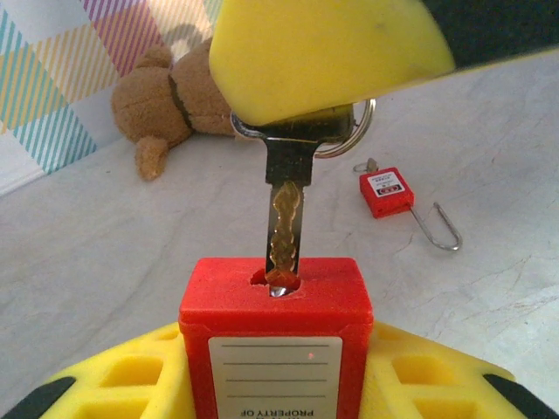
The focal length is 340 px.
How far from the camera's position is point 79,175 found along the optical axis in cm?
50.9

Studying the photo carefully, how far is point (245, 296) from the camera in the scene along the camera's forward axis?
0.069m

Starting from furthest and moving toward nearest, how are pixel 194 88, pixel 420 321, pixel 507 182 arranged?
pixel 194 88 → pixel 507 182 → pixel 420 321

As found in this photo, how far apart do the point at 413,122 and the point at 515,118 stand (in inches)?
4.37

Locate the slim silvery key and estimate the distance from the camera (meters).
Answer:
(286, 223), 0.073 meters

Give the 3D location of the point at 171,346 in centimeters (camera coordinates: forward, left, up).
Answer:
(7.5, 2.3, -3.0)

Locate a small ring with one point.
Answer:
[360,131]

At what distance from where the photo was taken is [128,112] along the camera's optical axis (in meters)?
0.458

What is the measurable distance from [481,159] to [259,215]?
0.788 ft

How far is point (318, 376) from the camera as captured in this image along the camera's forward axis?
0.226 feet

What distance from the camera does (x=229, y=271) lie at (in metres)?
0.077

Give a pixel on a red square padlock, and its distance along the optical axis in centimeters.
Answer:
[275,305], 6.6 centimeters

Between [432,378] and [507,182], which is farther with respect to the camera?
[507,182]

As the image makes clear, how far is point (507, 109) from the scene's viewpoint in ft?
1.337

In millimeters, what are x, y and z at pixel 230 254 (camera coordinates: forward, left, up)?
(336, 43, -43)

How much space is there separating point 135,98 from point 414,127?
36.2 centimetres

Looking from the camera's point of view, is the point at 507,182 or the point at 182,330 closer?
the point at 182,330

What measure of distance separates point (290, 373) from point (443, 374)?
3.1 cm

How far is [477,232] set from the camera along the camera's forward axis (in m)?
0.294

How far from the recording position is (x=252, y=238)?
34.4 cm
